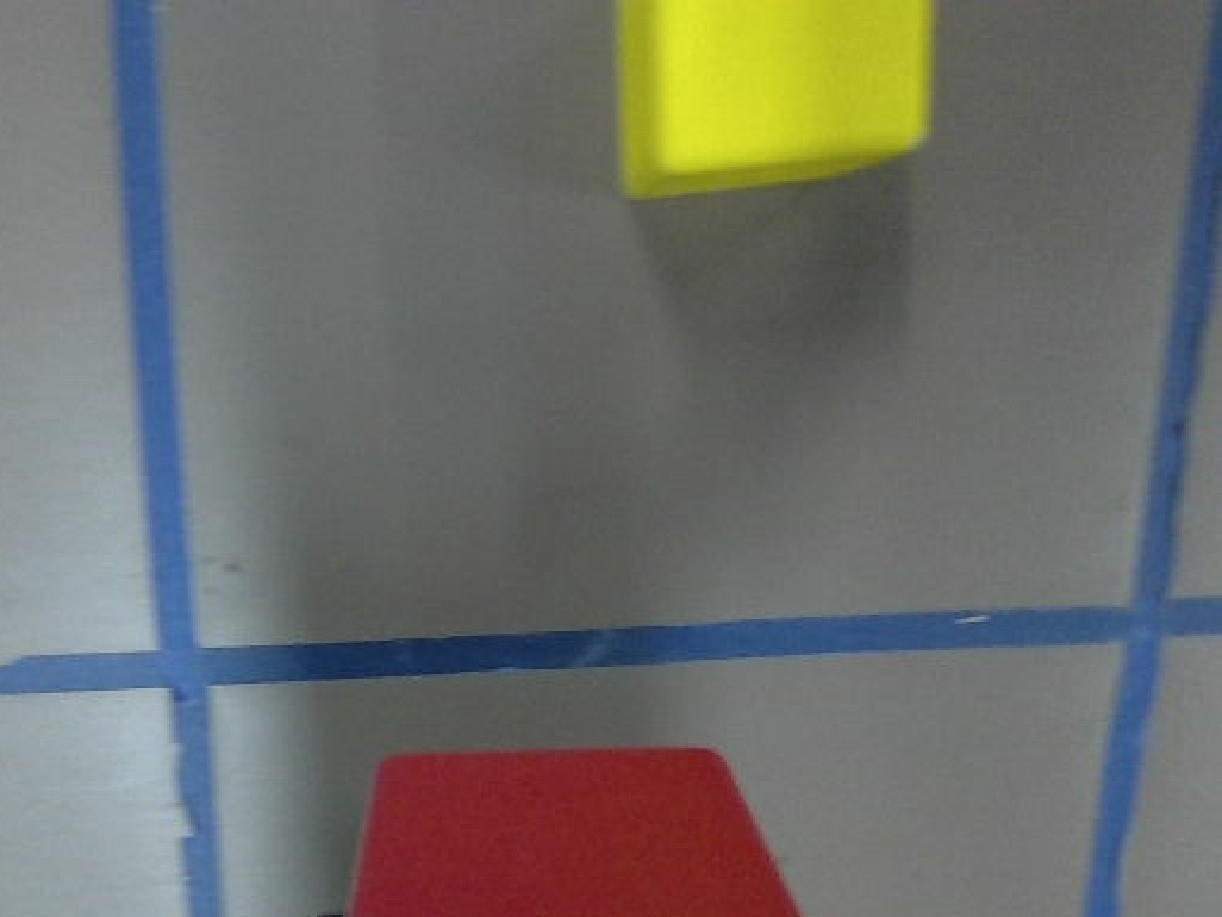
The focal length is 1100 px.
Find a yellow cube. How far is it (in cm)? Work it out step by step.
Location: (742, 94)
Edge pixels: (620, 98), (927, 98)
Size in pixels = 927 - 620 = 307 px
Real size: about 5.9 cm
Distance from the camera = focal length * real size / size in pixels = 1100 * 5.9 / 307 = 21.1 cm
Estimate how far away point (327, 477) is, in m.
0.25
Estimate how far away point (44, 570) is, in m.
0.25
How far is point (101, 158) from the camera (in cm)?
23.3
